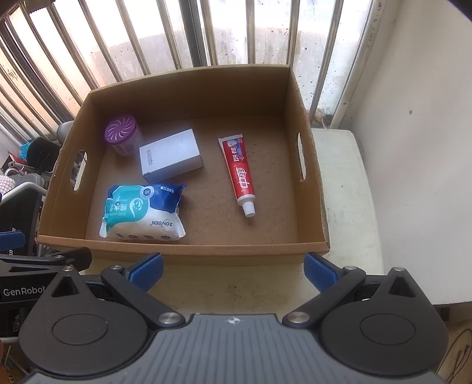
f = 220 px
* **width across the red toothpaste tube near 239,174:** 0.029m
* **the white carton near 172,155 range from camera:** 0.324m
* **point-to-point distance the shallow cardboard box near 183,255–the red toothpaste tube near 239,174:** 0.163m
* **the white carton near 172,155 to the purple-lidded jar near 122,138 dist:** 0.103m
